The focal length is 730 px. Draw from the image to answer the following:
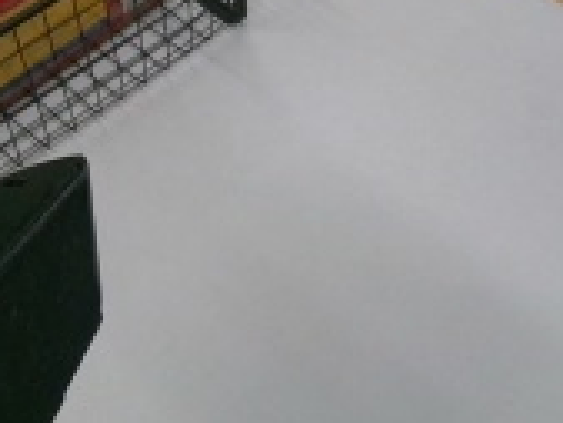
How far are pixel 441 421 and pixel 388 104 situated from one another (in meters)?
0.137

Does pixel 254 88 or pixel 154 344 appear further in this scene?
pixel 254 88

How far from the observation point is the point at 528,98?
325 mm

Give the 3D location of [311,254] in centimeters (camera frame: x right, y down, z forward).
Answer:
(1.2, 1.6, 28.5)

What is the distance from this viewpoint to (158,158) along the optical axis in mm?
304

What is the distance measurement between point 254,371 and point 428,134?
12.7 centimetres

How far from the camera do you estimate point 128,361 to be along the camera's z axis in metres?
0.263

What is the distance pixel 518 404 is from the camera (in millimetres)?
261

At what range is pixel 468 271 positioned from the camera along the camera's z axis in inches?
11.19

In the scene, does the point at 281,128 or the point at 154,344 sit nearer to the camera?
the point at 154,344

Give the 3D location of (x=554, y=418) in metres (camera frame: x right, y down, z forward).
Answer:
(0.097, 0.073, 0.259)

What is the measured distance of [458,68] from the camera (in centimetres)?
33.3

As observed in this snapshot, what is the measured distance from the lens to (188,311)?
0.273 metres

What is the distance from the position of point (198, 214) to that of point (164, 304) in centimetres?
3.9

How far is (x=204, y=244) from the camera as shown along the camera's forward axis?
0.286 metres

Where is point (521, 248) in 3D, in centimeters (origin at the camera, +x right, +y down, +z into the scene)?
(9.7, 1.4, 29.0)

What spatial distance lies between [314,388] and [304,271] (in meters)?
0.044

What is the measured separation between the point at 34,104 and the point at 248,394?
156 millimetres

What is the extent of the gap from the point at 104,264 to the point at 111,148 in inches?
2.10

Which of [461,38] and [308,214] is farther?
[461,38]

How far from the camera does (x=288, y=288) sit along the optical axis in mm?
278
